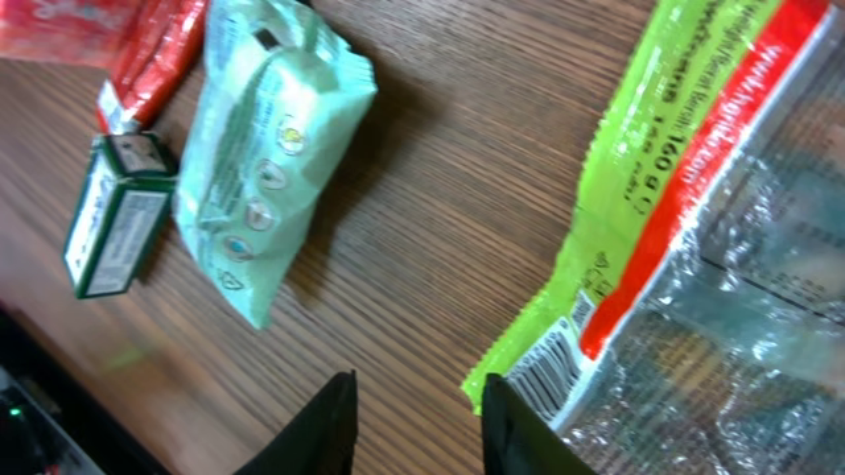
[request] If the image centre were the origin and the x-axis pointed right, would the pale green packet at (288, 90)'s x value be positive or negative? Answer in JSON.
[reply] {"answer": "negative"}
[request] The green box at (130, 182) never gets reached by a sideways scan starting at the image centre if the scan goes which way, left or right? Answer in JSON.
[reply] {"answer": "right"}
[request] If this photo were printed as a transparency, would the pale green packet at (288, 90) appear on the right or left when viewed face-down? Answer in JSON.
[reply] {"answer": "right"}
